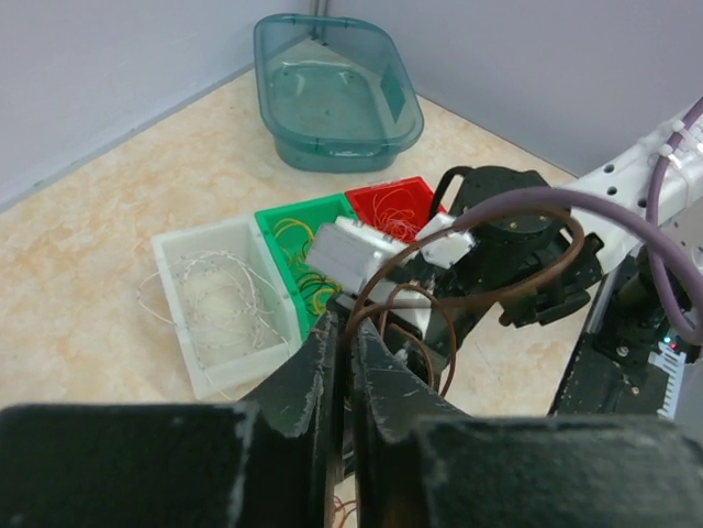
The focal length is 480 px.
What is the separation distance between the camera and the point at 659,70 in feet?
2.44

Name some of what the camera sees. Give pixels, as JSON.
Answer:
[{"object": "brown cable", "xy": [454, 343]}]

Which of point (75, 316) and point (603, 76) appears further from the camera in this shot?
point (603, 76)

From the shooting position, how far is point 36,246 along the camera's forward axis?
58.3 cm

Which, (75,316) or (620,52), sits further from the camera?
(620,52)

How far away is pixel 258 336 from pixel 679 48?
74.4cm

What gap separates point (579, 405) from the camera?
57.4cm

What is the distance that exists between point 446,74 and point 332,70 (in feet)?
0.75

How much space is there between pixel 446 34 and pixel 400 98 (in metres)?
0.21

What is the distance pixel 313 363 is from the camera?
0.327ft

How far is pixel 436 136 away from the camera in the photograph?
2.787ft

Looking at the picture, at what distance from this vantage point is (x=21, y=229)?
594 mm

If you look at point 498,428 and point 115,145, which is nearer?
point 498,428

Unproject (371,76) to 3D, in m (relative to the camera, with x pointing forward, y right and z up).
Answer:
(0.902, 0.038, 0.356)

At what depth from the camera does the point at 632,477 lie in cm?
3.1

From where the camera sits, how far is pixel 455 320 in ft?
1.03

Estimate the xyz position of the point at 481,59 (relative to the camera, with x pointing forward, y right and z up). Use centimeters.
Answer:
(88.6, 24.3, 38.0)

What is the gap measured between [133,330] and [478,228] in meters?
0.43
